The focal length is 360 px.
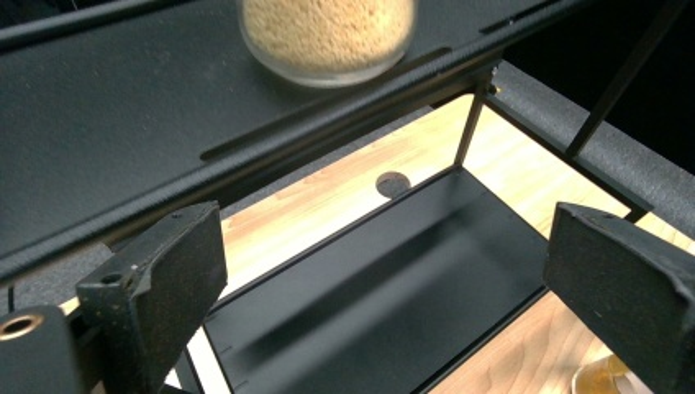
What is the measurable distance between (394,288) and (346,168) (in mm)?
196

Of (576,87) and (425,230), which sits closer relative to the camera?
(425,230)

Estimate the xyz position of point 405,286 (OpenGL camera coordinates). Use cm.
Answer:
(6.4, -9.8, -39.4)

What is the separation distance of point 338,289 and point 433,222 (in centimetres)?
14.6

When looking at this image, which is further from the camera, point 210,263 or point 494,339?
point 494,339

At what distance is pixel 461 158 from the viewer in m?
0.480

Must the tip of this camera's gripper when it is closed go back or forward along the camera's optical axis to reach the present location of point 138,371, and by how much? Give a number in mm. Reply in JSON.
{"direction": "back", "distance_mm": 50}

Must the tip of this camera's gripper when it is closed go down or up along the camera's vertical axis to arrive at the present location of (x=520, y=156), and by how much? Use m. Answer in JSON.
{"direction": "up", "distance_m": 0.066}

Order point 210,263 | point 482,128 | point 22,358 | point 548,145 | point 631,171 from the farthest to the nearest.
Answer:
point 631,171, point 482,128, point 548,145, point 210,263, point 22,358

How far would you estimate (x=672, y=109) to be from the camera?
1.000 metres

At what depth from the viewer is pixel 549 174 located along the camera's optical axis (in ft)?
1.608

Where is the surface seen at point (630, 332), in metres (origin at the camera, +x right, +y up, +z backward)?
(0.057, -0.027, -0.071)

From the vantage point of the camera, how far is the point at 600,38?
3.556 ft

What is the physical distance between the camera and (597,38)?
1.089 metres

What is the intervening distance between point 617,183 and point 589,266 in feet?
0.959

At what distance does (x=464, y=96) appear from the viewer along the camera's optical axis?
618mm

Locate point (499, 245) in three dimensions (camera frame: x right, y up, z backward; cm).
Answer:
(18.1, -5.7, -42.5)

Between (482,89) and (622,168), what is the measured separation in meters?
1.102

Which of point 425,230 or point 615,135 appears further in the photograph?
point 615,135

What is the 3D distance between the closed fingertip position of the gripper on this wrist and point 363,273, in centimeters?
30.2

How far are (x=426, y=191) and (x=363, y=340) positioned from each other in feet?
0.692

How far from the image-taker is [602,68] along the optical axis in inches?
44.08

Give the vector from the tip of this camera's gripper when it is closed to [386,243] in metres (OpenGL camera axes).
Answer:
(0.036, -0.048, -0.313)

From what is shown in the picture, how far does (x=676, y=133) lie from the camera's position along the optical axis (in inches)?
40.29

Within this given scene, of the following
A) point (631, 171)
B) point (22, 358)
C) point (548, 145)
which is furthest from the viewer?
point (631, 171)

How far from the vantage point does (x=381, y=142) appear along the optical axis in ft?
1.805

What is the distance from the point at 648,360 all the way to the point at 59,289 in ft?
5.159
